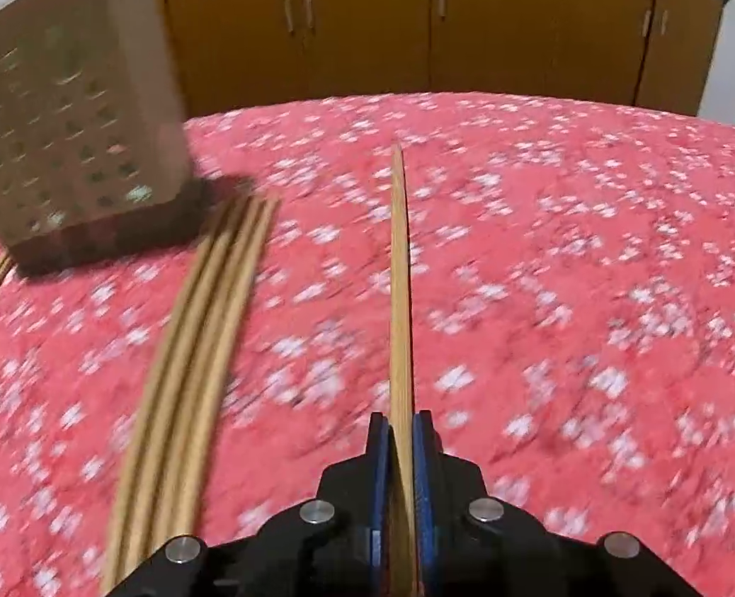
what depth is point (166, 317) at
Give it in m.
Looks like 0.171 meters.
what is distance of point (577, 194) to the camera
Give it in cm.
Maybe 21.3 centimeters.
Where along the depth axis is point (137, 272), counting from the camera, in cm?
Approximately 19.2 centimeters.
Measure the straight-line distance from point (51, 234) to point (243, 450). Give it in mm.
I'd say 165 millimeters.
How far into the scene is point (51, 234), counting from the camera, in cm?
The camera is 18.7 centimeters from point (51, 234).
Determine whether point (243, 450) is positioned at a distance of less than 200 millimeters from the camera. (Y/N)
Y
